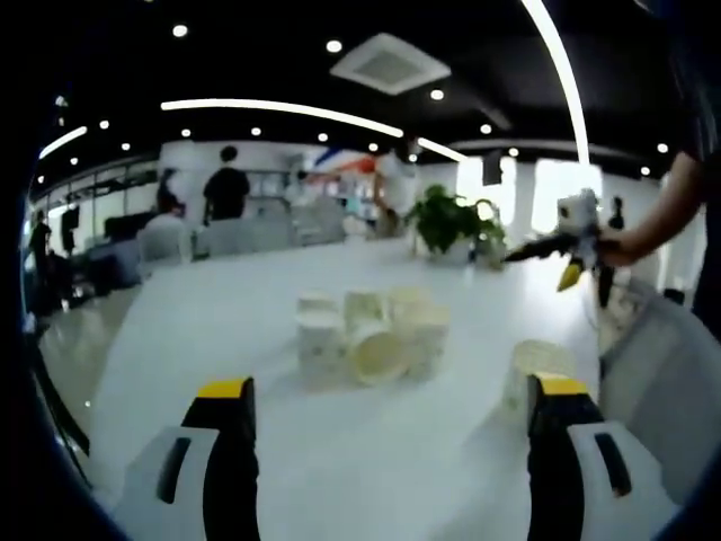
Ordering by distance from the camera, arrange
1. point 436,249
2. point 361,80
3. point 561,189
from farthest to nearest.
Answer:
1. point 561,189
2. point 361,80
3. point 436,249

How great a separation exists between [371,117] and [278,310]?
4697mm

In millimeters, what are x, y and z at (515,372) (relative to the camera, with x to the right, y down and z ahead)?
(124, 90, 190)

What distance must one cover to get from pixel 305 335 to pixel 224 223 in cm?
99.7

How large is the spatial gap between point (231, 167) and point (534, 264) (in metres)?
2.74

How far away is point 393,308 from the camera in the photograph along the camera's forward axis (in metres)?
0.34

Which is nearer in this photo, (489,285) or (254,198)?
(489,285)

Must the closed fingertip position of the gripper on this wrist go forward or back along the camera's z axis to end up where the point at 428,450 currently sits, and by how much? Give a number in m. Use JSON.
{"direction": "forward", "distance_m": 0.059}

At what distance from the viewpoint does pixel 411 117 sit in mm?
3866

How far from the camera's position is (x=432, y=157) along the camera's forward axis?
225.84 inches

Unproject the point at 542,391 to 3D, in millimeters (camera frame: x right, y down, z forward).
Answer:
(68, 49, 77)

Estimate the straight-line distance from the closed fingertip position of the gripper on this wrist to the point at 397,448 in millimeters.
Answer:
130

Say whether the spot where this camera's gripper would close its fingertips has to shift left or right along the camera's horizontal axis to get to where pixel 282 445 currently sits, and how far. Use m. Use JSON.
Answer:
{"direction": "left", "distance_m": 0.095}

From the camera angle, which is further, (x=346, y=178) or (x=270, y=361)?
(x=346, y=178)

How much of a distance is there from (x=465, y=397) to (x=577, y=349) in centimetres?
27.6

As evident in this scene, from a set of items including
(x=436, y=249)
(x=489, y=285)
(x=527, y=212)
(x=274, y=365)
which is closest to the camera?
(x=274, y=365)

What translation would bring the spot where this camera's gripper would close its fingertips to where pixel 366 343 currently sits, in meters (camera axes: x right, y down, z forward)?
(-0.017, 0.026, 0.143)

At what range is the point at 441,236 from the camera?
0.88 metres

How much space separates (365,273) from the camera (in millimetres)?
769

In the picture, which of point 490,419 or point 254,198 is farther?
point 254,198

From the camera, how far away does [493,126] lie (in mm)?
3624

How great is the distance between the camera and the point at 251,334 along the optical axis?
14.27 inches

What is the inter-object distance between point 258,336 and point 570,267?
50.1 cm

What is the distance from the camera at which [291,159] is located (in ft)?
14.81

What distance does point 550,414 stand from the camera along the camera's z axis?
0.204ft

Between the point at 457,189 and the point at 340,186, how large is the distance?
2897mm

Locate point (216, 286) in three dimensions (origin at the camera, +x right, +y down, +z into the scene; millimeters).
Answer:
(-479, 29, 566)
